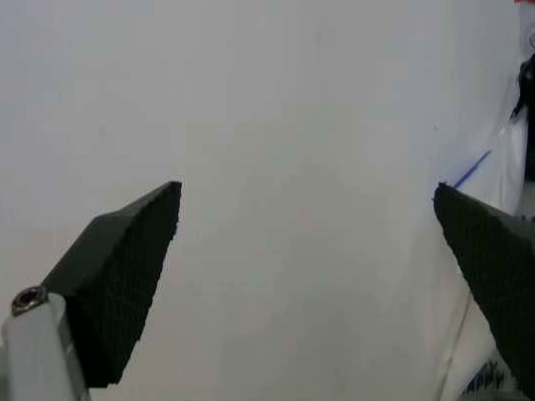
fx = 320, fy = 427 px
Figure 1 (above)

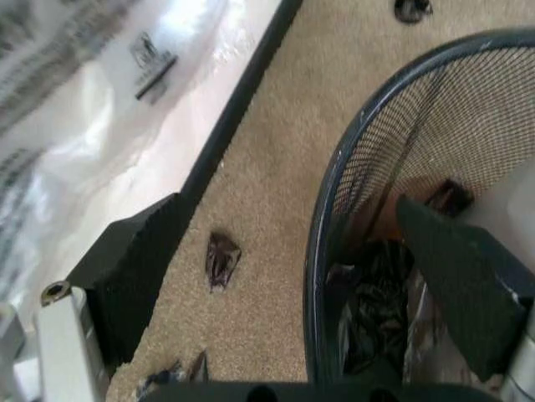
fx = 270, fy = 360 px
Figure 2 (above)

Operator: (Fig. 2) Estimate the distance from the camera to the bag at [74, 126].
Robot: 177mm.
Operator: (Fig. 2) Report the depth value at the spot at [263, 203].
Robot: 435mm.
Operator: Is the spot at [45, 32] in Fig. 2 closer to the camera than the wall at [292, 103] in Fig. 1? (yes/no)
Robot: Yes.
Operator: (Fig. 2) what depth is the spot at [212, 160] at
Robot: 438mm.
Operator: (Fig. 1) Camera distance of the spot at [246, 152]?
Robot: 420mm.
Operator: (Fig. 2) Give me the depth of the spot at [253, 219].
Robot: 429mm.
